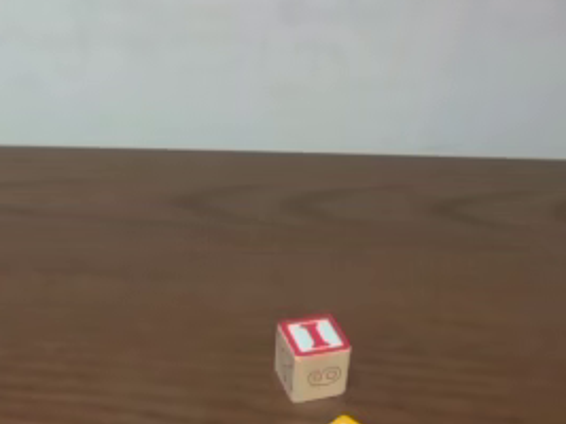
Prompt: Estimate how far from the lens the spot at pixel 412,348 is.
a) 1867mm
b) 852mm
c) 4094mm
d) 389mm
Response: d

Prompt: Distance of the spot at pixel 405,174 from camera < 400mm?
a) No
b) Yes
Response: a

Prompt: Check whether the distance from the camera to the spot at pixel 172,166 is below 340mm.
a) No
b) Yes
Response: a

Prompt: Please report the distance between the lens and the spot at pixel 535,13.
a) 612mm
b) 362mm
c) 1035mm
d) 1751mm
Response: a

